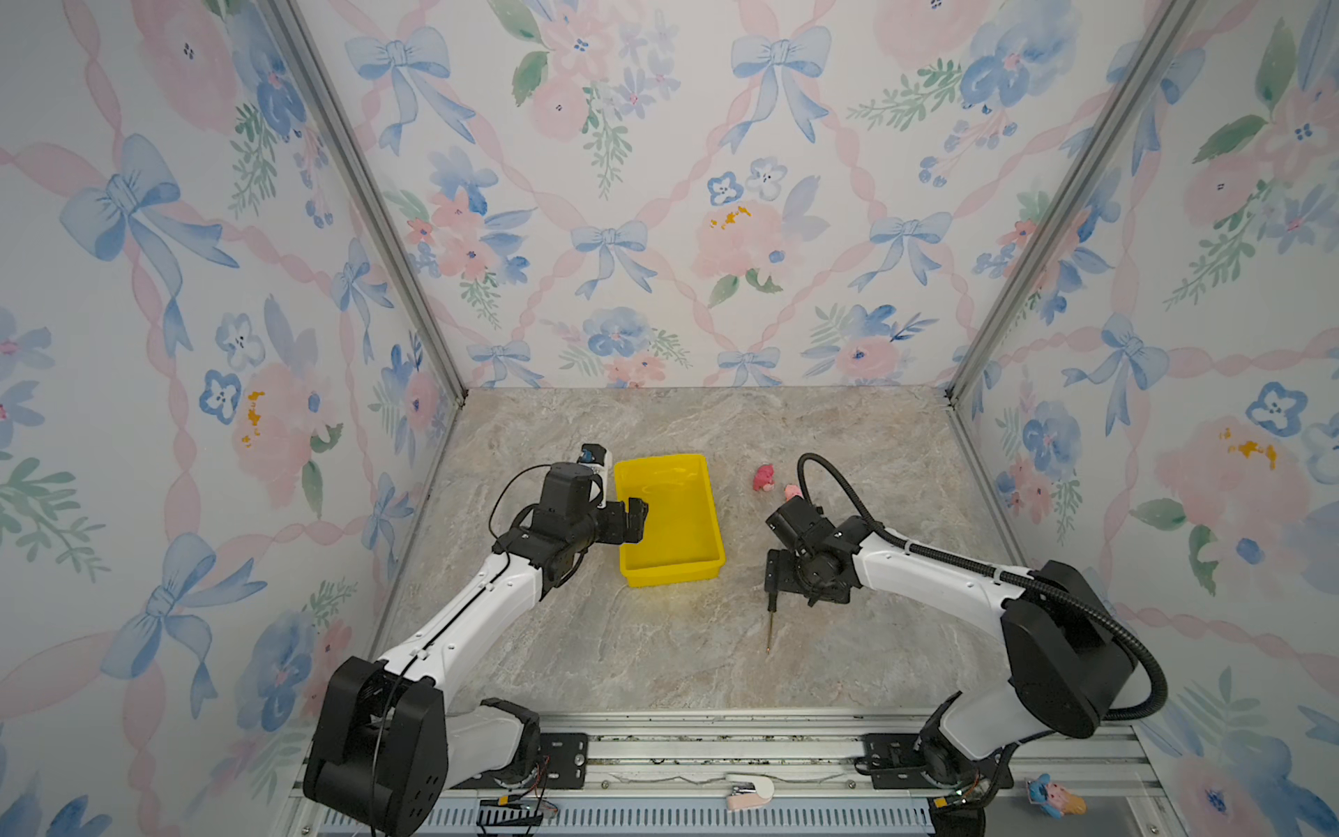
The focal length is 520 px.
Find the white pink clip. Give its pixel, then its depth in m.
(749, 791), 0.717 m
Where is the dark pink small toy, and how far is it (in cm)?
(764, 479), 103.0 cm
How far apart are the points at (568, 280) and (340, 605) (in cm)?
69.8
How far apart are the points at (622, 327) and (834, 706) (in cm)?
81.9
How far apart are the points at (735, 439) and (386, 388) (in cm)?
70.0
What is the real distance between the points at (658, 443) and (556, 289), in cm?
38.2
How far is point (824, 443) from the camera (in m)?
1.131
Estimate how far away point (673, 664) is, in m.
0.848
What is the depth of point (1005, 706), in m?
0.536
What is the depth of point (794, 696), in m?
0.817
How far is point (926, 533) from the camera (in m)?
0.993
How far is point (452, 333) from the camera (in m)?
1.136
